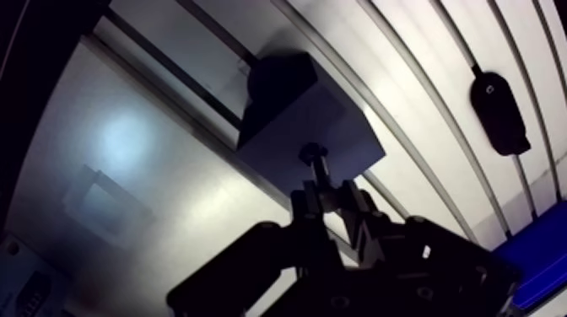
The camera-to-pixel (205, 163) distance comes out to 29.3 centimetres.
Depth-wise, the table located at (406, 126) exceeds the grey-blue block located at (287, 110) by 8.2 centimetres.
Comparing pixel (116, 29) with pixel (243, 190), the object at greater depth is pixel (243, 190).
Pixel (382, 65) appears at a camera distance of 25.1 centimetres.
